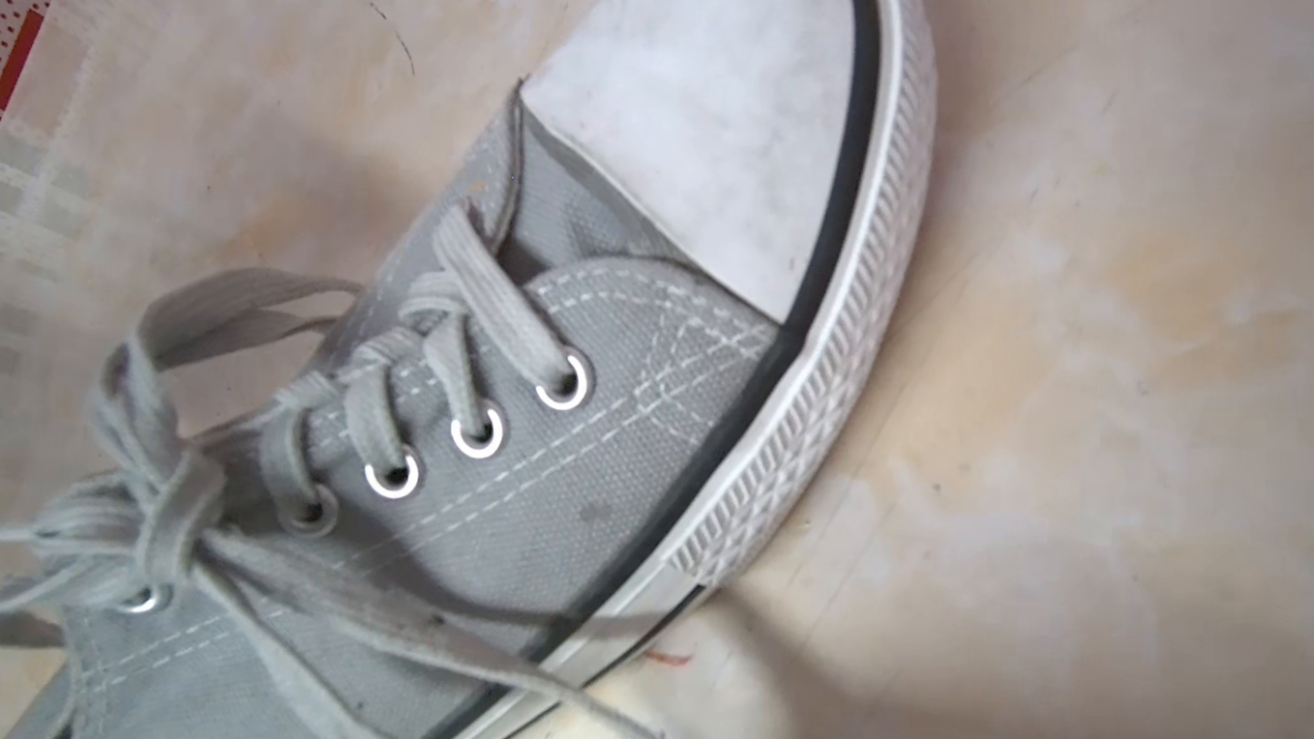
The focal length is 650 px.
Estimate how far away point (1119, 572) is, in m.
0.10
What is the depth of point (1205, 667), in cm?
8.9
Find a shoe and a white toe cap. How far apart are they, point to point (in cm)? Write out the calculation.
Shoe: pixel (339, 582), depth ≈ 10.5 cm
White toe cap: pixel (693, 87), depth ≈ 9.9 cm
Difference in the image plane ≈ 9.1 cm
Depth difference = 10.5 - 9.9 = 0.6 cm
Straight-line distance = sqrt(difference in the image plane^2 + depth difference^2) = sqrt(9.1^2 + 0.6^2) = 9.1 cm
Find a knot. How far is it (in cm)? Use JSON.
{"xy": [184, 506], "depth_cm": 9.8}
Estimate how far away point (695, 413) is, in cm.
10.1
